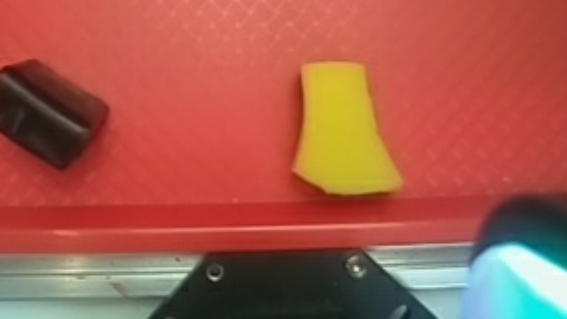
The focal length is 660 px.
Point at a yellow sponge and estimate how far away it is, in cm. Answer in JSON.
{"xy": [341, 131], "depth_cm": 28.1}
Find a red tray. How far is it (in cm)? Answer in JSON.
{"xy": [230, 218], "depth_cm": 27.7}
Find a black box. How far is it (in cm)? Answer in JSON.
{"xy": [42, 111], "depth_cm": 24.9}
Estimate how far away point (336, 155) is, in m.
0.28
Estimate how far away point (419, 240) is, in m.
0.28
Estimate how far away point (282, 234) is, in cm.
27.3
